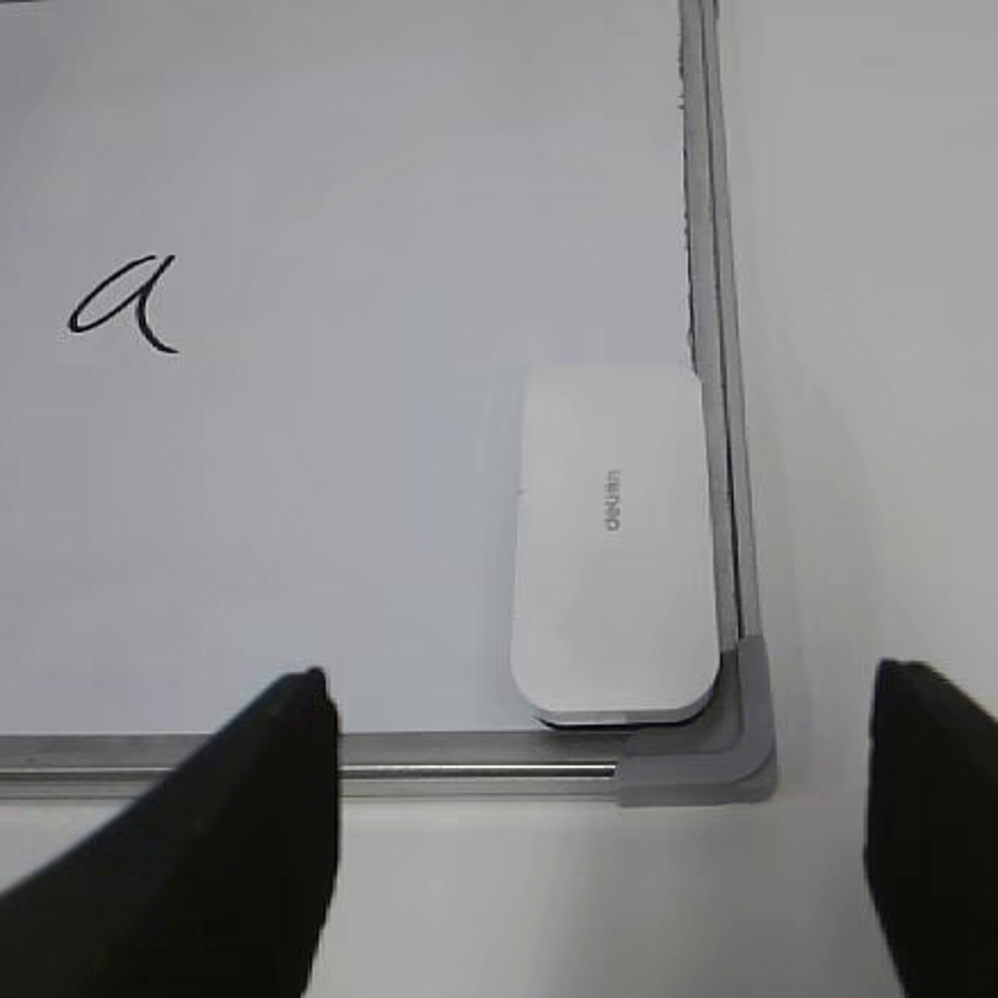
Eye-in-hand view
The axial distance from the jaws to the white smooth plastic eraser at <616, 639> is 181 mm.
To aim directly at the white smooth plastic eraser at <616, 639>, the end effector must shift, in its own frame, down.
